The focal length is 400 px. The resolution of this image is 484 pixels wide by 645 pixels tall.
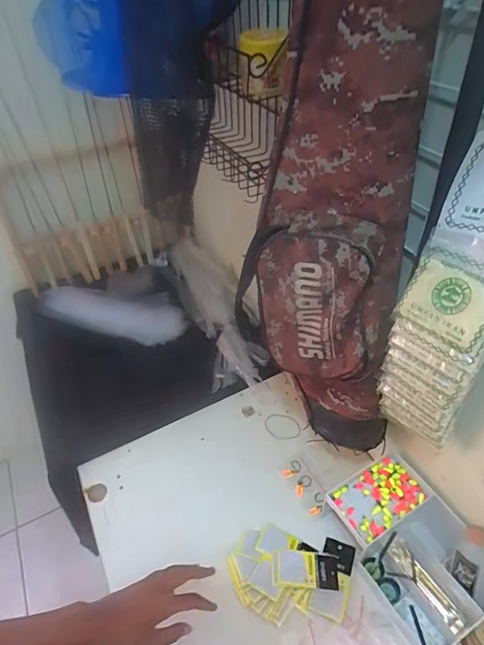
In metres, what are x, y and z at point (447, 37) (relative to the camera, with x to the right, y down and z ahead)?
(0.191, -0.265, 0.374)

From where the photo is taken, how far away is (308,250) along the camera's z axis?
0.457 m

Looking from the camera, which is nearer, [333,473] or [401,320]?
[401,320]

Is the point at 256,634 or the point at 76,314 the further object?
the point at 76,314

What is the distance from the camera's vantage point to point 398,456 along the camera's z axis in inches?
26.23

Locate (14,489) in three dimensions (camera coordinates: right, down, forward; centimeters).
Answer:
(-76.8, 56.5, 135.9)

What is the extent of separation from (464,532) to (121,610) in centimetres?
47.6

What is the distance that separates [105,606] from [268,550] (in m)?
0.254

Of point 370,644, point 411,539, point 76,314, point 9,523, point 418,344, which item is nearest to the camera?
point 418,344

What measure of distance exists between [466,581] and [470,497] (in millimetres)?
121

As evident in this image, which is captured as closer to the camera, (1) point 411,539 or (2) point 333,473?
(1) point 411,539

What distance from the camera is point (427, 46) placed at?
12.94 inches

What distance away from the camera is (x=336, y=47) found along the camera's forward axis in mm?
357

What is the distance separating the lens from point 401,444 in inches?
26.52

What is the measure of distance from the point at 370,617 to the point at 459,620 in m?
0.127

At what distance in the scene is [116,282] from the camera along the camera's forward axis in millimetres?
1126

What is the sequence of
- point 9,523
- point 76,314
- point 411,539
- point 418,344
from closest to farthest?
1. point 418,344
2. point 411,539
3. point 76,314
4. point 9,523

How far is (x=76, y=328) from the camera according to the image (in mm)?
1037

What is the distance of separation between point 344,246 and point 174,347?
0.622 metres

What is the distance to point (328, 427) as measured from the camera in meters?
0.654

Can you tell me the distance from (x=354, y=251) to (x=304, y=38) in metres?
0.204

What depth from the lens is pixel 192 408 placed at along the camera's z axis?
84.7 centimetres

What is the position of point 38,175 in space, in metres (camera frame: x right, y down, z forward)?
(-0.479, -0.347, 0.948)
